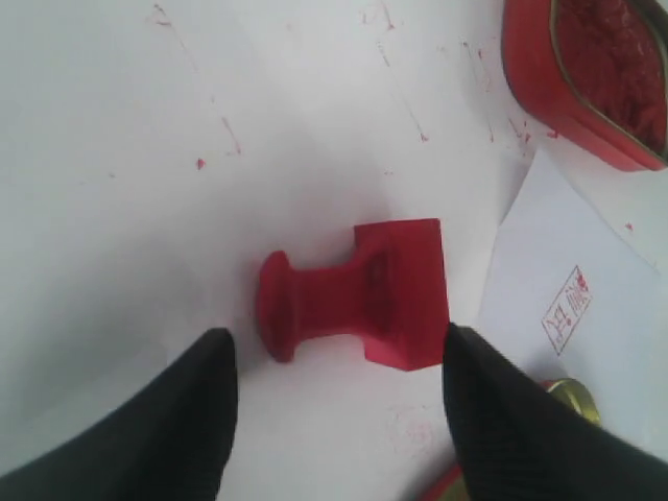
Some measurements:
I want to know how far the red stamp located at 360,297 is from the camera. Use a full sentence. Along the camera's viewing axis, the red stamp located at 360,297 is 15.3 centimetres out.
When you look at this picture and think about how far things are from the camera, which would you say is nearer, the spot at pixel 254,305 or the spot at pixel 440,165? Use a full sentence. The spot at pixel 254,305 and the spot at pixel 440,165 differ in depth, and the closer of them is the spot at pixel 254,305.
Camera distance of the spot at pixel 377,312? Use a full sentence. Measured from the camera, the spot at pixel 377,312 is 15.2 centimetres away.
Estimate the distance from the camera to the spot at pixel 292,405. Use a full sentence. From where the picture was taken, the spot at pixel 292,405 is about 14.5 centimetres away.
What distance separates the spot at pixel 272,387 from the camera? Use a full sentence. The range from the camera to the spot at pixel 272,387 is 14.2 centimetres.
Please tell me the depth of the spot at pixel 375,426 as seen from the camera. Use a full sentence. From where the picture was taken, the spot at pixel 375,426 is about 16.0 centimetres away.
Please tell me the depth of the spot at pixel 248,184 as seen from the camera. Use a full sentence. The spot at pixel 248,184 has a depth from the camera of 14.8 centimetres.
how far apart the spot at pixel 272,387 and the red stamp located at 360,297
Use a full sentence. Measured in 3D, the distance from the spot at pixel 272,387 to the red stamp located at 360,297 is 3.6 centimetres.
